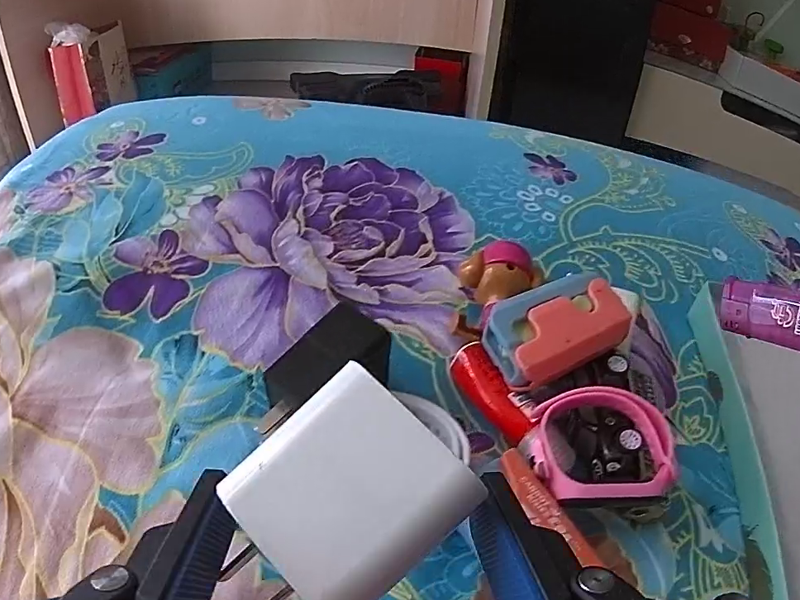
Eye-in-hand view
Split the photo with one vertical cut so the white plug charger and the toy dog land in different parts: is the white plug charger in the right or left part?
Left
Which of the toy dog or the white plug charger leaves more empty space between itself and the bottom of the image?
The toy dog
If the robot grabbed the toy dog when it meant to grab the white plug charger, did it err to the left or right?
Right
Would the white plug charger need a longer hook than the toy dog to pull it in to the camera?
No
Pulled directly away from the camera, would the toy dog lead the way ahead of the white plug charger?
Yes
